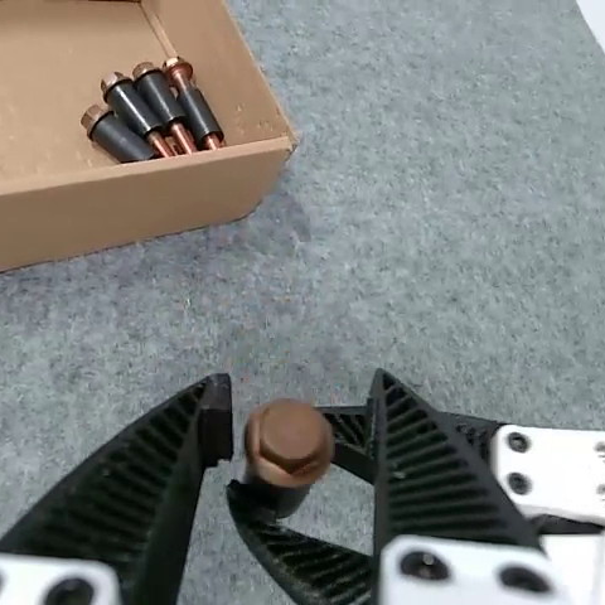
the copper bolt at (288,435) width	0.020 metres
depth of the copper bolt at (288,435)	0.131 metres
